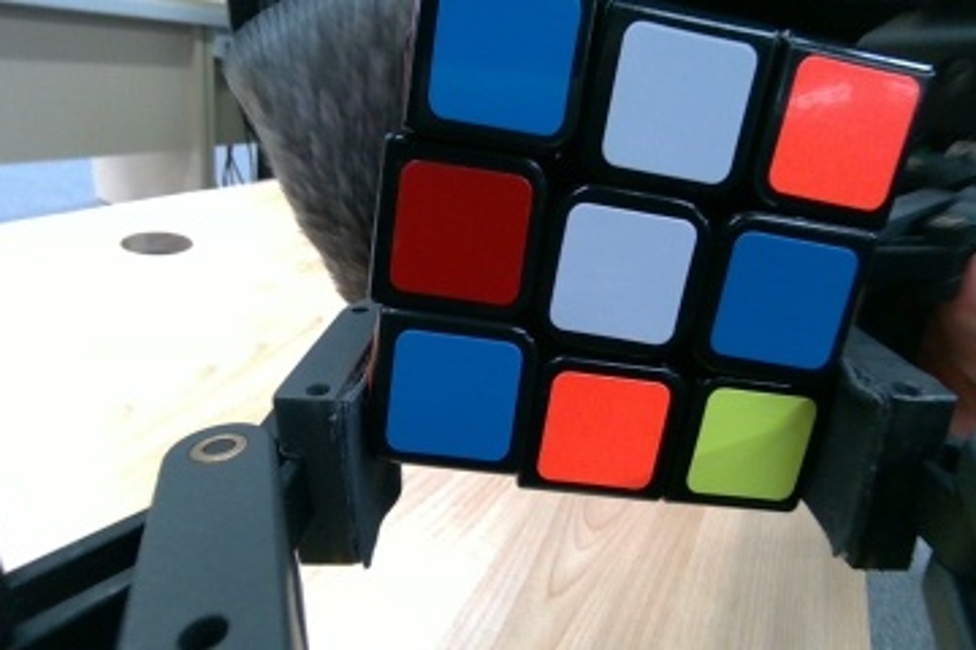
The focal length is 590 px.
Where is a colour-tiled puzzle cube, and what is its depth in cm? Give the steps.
Pixel: (646, 153)
Opposite edges: (381, 199), (852, 303)
Size in the image = √((852 − 381)² + (303 − 199)²) = 482 px
Actual size ≈ 6.2 cm
Depth = focal length × actual size / size in the image = 590 × 6.2 / 482 = 7.6 cm
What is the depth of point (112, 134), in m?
1.516
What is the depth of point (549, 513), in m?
0.286
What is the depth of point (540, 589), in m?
0.246
